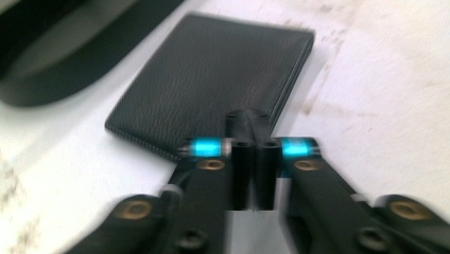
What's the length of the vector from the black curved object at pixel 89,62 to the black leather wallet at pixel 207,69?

99 millimeters

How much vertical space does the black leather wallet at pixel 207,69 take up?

17 millimeters

